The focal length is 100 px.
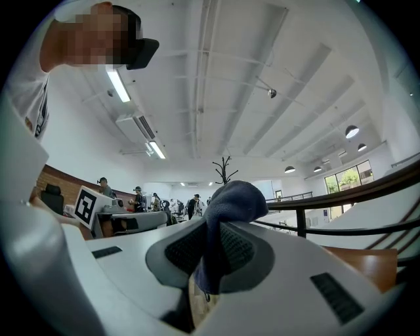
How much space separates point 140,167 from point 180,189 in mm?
2873

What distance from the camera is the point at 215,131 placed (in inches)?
170.04

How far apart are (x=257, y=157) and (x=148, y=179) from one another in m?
7.194

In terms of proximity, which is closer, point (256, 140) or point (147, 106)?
point (147, 106)

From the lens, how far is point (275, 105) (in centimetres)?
303.8

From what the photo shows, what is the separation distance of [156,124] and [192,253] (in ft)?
14.972

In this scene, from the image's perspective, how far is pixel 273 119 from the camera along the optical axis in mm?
3661

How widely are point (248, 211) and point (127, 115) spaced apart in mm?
4024

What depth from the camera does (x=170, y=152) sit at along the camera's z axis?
5.544m

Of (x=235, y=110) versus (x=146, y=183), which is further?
(x=146, y=183)

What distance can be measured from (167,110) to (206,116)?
144.7 cm

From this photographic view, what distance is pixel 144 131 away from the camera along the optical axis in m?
3.045

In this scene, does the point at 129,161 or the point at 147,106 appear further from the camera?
the point at 129,161

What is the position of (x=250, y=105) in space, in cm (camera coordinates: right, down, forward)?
(146.7, -241.0, 315.4)

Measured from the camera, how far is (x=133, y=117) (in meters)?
2.420

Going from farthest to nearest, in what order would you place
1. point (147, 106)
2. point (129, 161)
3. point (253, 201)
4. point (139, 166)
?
1. point (139, 166)
2. point (129, 161)
3. point (147, 106)
4. point (253, 201)

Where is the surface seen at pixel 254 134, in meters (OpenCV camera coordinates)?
(2.213, -1.834, 4.649)

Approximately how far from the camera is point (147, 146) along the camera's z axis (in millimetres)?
3839

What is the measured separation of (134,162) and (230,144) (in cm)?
551.2

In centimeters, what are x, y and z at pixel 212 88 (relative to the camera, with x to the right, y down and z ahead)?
(4.6, -249.4, 254.1)

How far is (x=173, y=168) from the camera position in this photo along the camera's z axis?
5842 mm

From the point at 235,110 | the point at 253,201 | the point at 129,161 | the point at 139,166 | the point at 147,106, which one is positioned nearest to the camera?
the point at 253,201

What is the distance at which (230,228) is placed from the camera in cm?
7.9
